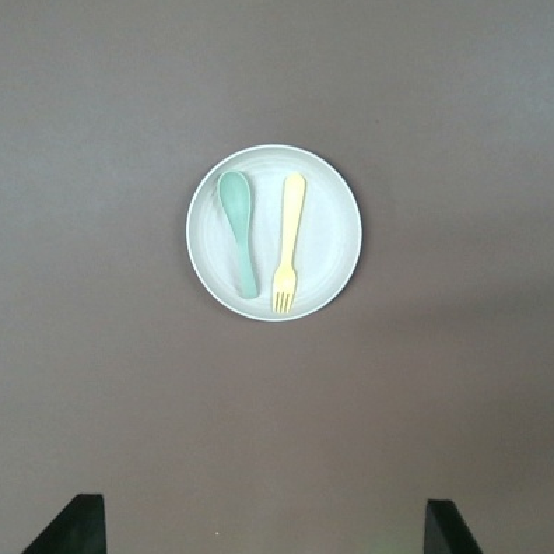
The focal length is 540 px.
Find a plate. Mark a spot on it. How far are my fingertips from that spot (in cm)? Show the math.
Where the fingertips would meet: pixel (266, 530), depth ≈ 16.4 cm
Plate: pixel (329, 235), depth ≈ 63.8 cm
Forward = object depth - fingertip depth = 63.8 - 16.4 = 47.4 cm
Right of the fingertips ≈ 4.4 cm
Down from the fingertips ≈ -16.7 cm
Straight-line distance = √(forward² + right² + down²) = √(47.4² + 4.4² + (-16.7)²) = 50.4 cm
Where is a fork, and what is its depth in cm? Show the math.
Pixel: (294, 185)
Opposite edges: (281, 313), (295, 174)
Apparent span = √((295 - 281)² + (313 - 174)²) = 140 px
Physical span ≈ 16.3 cm
Distance = focal length · physical span / apparent span = 540 · 16.3 / 140 = 62.9 cm
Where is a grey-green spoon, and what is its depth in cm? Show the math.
Pixel: (235, 199)
Opposite edges: (229, 171), (257, 294)
Apparent span = √((257 - 229)² + (294 - 171)²) = 126 px
Physical span ≈ 14.4 cm
Distance = focal length · physical span / apparent span = 540 · 14.4 / 126 = 61.7 cm
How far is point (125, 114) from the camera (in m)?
0.607
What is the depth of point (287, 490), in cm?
71.8
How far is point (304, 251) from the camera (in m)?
0.641
